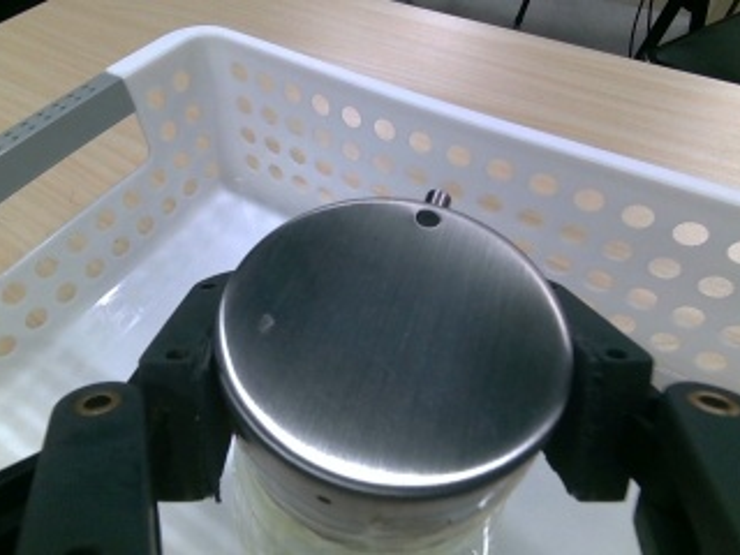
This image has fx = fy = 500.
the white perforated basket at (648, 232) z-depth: 15.5 cm.
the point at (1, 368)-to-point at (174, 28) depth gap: 18.0 cm.
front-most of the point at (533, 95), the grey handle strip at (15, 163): The grey handle strip at (15, 163).
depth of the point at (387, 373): 6.3 cm.
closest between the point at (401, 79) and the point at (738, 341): The point at (738, 341).
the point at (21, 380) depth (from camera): 17.6 cm.
